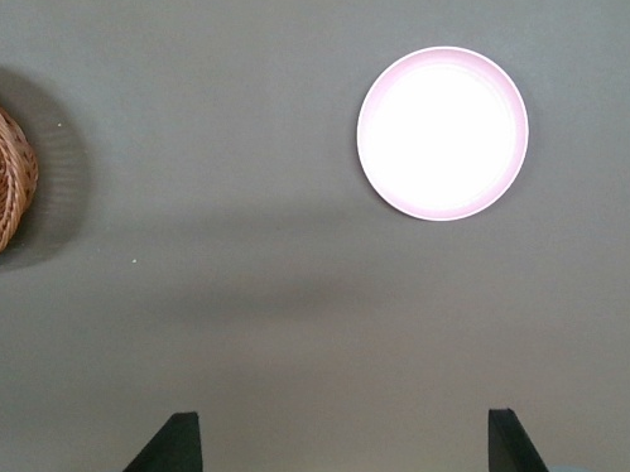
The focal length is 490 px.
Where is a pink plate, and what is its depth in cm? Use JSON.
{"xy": [441, 135], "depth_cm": 57.2}
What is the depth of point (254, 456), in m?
0.675
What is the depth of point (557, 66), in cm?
56.1
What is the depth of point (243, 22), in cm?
55.7
